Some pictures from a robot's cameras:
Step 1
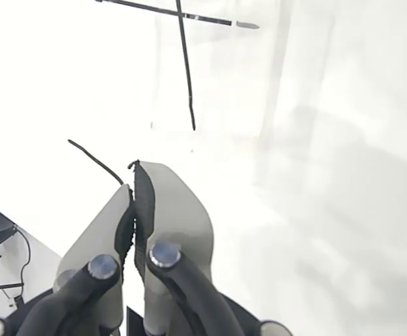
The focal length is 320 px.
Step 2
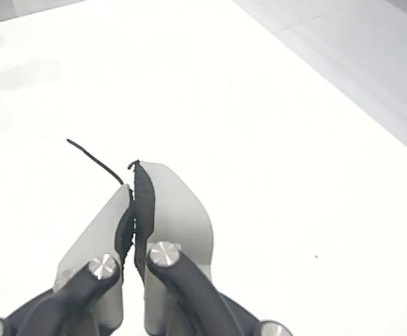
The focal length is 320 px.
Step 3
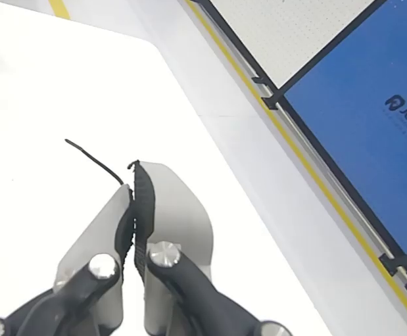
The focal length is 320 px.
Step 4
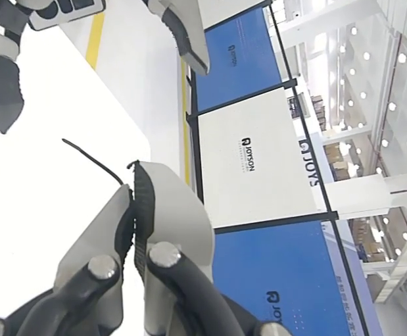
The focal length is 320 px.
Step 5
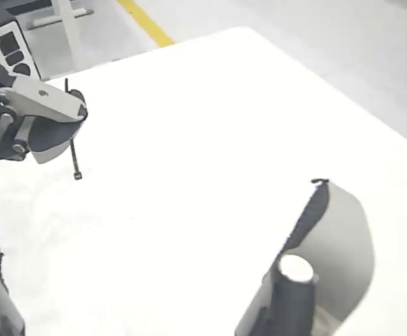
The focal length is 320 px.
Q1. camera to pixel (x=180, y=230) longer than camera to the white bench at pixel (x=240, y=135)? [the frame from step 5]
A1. no

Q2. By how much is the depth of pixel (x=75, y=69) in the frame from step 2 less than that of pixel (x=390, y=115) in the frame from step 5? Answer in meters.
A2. 1.040 metres

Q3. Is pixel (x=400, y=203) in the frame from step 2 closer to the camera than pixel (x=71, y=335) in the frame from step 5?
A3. no

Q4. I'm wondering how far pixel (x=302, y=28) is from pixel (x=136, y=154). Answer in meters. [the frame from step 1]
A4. 0.144 metres

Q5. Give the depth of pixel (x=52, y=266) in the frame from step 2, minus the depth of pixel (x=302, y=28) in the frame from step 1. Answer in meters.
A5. 0.107 metres

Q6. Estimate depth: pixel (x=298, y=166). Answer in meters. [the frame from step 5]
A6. 0.431 metres

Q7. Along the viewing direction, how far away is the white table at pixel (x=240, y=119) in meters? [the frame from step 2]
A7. 0.448 metres

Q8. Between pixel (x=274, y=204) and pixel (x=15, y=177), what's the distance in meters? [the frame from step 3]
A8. 1.656 metres

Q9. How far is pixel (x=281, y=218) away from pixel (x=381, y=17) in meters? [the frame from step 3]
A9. 1.339 metres

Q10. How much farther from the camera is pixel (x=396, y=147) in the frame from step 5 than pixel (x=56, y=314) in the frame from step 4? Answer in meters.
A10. 0.407 metres

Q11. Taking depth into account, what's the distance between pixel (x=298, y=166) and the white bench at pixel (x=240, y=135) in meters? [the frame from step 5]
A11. 0.090 metres

